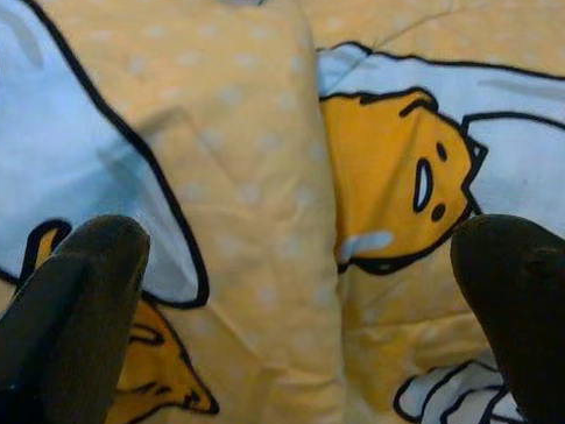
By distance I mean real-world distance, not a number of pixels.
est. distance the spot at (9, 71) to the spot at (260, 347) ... 198 mm
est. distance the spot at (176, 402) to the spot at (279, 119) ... 196 mm
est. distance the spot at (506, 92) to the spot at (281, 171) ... 193 mm
